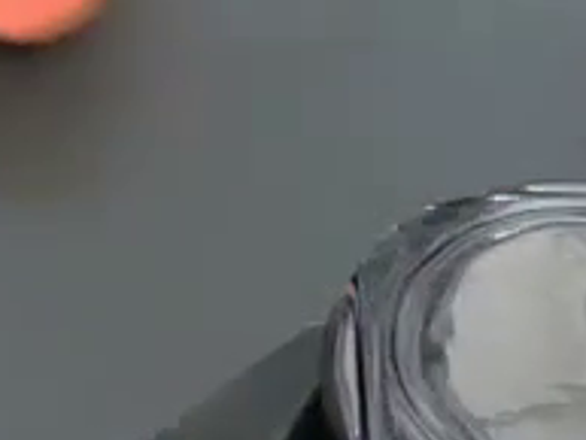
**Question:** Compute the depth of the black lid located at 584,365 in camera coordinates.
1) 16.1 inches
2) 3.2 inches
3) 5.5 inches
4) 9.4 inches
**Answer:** 2)

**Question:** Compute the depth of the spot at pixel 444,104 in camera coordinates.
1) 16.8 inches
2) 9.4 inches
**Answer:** 1)

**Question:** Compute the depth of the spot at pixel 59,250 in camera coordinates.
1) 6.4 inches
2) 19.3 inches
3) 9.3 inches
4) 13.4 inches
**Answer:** 4)

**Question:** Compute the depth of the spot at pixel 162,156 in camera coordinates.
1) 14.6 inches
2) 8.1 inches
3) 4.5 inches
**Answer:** 1)

